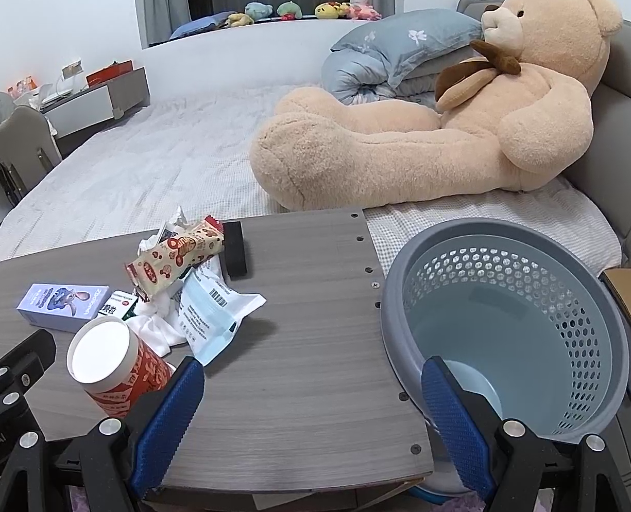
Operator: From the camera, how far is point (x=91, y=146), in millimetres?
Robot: It's 1107 mm away.
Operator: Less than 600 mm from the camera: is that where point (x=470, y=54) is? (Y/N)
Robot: N
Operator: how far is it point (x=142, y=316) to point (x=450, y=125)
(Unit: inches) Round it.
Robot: 31 in
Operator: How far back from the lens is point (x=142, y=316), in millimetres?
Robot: The depth is 245 mm.
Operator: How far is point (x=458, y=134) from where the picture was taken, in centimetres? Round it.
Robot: 60 cm or so.
